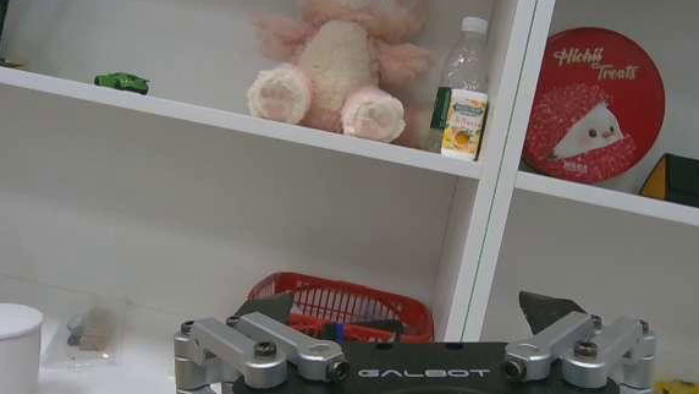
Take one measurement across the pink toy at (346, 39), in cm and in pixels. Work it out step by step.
Physical span ≈ 24.1 cm
Edge pixels: (257, 23), (431, 56)
Apparent span = √((431 − 257)² + (56 − 23)²) = 177 px
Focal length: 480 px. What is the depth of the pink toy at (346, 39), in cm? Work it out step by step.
Distance = focal length × physical span ÷ apparent span = 480 × 24.1 ÷ 177 = 65.4 cm
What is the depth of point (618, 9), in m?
0.720
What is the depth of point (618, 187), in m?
0.724
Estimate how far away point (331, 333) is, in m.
0.539
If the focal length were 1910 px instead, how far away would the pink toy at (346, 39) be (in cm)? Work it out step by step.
Distance = focal length × physical span ÷ apparent span = 1910 × 24.1 ÷ 177 = 260.1 cm
